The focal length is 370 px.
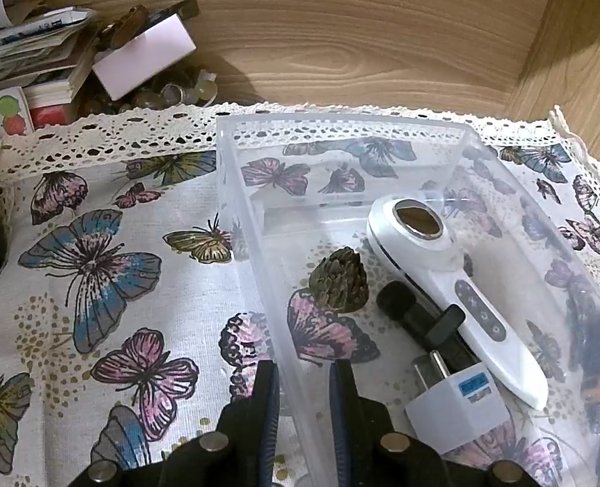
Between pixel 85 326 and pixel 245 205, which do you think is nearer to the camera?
pixel 245 205

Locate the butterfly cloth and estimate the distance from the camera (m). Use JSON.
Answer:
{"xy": [97, 282], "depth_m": 0.182}

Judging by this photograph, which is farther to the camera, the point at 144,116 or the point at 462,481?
the point at 144,116

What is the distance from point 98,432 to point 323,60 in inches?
14.40

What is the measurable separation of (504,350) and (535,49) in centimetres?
43.7

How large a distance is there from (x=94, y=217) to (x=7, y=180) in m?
0.08

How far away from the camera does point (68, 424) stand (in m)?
0.13

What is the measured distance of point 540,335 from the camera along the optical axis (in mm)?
196

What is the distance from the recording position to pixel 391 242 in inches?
7.63

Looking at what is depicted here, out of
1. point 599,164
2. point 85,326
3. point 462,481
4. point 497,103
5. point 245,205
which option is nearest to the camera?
point 462,481

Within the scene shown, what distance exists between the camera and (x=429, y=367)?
0.17 meters

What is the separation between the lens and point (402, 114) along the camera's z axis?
32.1cm

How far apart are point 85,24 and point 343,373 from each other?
0.25 metres

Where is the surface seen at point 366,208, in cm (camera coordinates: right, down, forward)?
(4.4, -2.4, 24.4)

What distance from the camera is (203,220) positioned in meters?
0.23

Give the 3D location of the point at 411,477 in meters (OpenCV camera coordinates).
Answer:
(0.023, 0.047, 0.061)

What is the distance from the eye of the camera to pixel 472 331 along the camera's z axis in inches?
6.81

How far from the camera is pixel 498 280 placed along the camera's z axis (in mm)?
228
